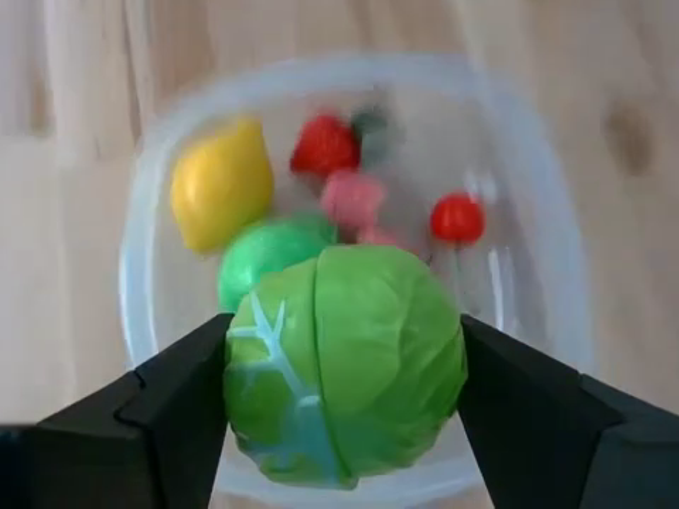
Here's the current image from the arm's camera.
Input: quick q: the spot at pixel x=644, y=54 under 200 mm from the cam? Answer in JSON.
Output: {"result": false}
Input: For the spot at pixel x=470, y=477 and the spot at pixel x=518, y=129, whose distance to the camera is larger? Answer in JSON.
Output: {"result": "spot at pixel x=518, y=129"}
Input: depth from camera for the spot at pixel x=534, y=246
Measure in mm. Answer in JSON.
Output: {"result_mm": 218}
